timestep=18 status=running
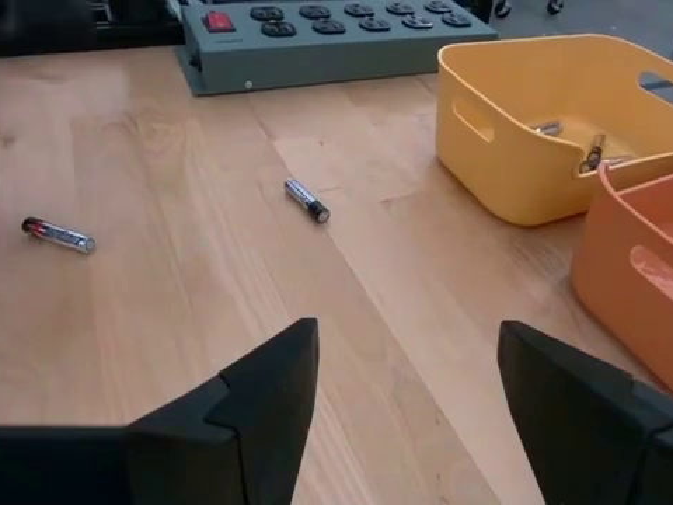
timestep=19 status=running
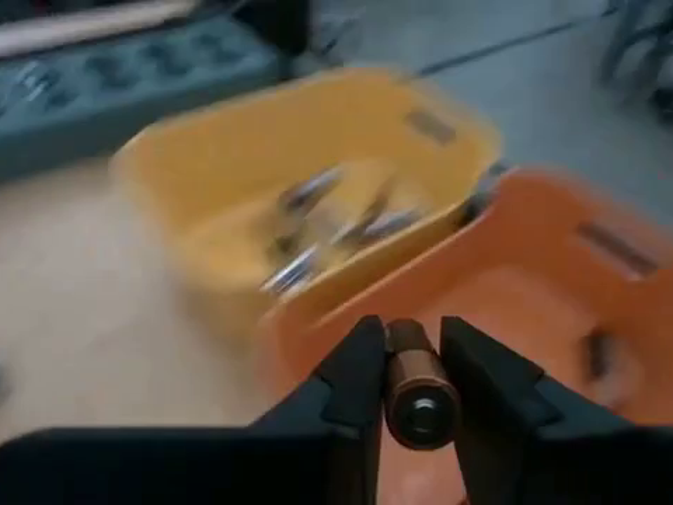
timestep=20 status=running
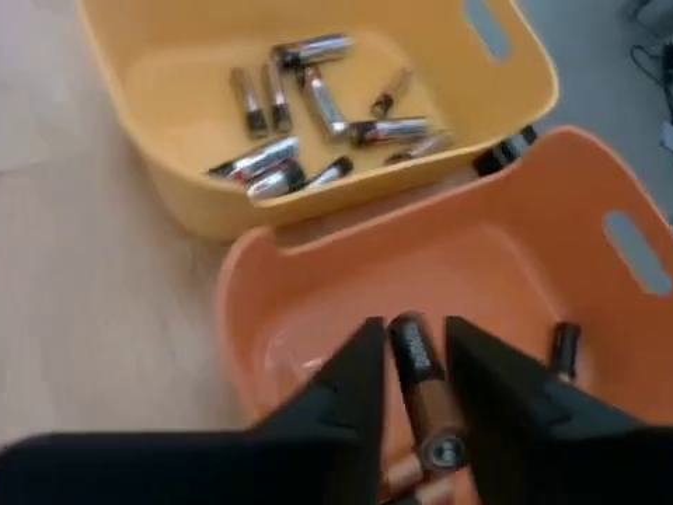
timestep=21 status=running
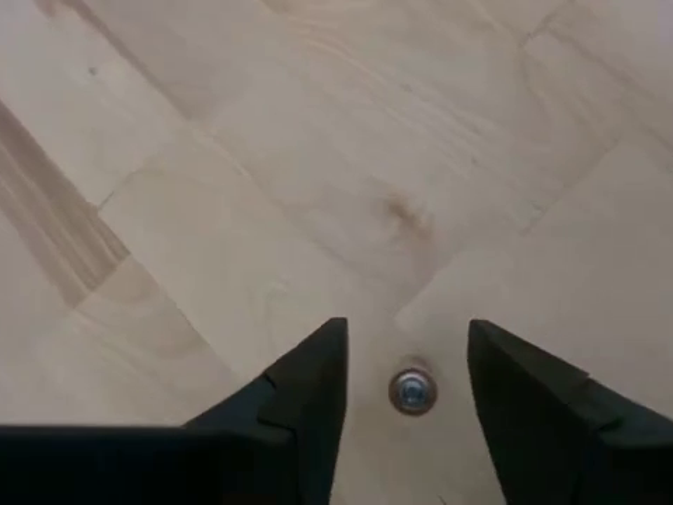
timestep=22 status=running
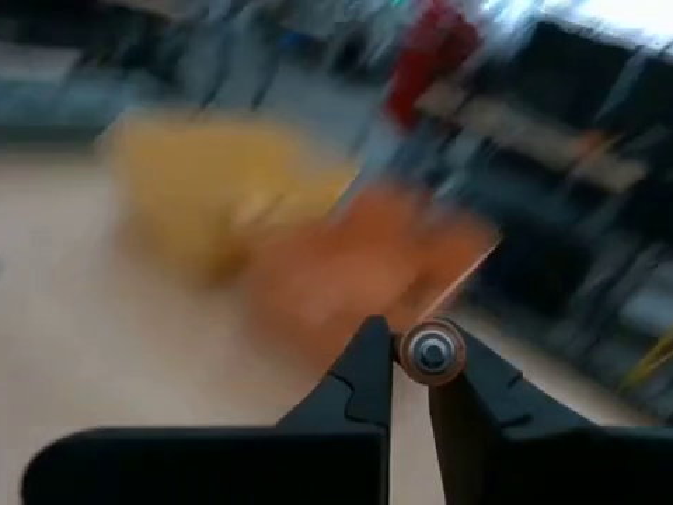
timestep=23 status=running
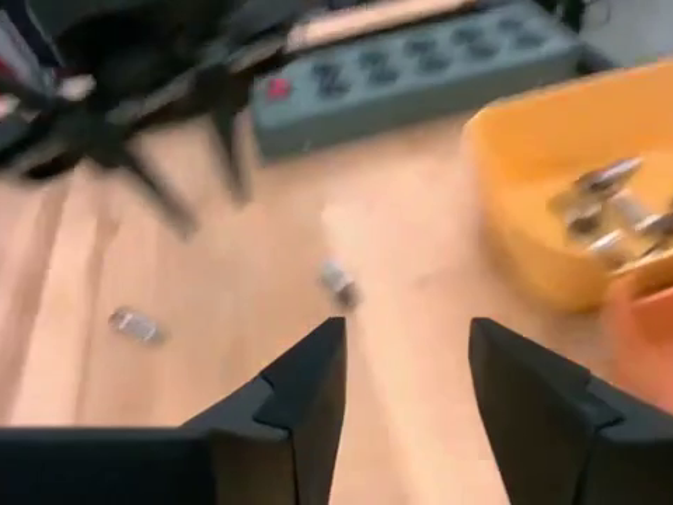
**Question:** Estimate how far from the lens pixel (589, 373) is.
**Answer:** about 7.4 centimetres

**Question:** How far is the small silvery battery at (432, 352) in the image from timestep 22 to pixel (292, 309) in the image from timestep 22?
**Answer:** about 24.5 centimetres

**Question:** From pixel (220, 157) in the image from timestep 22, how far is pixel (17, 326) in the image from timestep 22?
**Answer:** about 26.1 centimetres

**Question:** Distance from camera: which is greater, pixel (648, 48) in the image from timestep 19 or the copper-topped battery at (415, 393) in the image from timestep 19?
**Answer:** pixel (648, 48) in the image from timestep 19

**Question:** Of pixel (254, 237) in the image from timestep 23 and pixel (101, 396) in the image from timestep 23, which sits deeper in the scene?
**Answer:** pixel (254, 237) in the image from timestep 23

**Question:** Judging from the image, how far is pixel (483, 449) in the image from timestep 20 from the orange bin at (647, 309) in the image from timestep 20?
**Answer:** about 18.5 centimetres

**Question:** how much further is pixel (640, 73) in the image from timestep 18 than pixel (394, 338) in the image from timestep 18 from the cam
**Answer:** about 12.4 centimetres

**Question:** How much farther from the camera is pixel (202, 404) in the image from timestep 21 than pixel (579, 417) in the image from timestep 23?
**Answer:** 8.2 centimetres

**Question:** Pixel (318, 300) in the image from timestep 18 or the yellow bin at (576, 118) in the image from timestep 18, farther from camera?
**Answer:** the yellow bin at (576, 118) in the image from timestep 18

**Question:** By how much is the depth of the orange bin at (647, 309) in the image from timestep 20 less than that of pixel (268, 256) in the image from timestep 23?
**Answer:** 15.3 centimetres

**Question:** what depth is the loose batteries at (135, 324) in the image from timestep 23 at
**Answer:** about 33.1 centimetres

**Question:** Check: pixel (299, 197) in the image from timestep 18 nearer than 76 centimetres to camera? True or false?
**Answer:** true

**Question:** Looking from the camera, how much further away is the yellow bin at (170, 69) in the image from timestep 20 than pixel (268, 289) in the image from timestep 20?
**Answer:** about 5.7 centimetres

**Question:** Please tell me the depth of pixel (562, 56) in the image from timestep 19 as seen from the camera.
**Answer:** about 248.7 centimetres

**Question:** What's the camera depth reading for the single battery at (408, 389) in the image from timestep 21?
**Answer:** about 13.1 centimetres

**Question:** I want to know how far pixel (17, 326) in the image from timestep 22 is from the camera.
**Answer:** about 25.8 centimetres

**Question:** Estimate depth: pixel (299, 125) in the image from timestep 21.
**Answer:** about 15.3 centimetres

